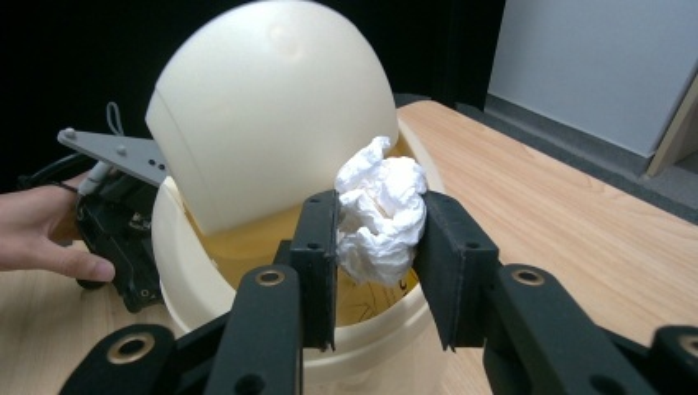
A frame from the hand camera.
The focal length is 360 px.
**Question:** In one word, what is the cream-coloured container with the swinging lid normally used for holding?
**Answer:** Trash

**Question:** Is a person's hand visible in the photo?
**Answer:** Yes, a hand is visible at the left edge.

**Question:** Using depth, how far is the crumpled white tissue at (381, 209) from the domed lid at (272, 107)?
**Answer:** 4.9 centimeters

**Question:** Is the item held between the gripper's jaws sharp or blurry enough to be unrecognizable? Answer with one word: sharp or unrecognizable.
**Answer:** Sharp

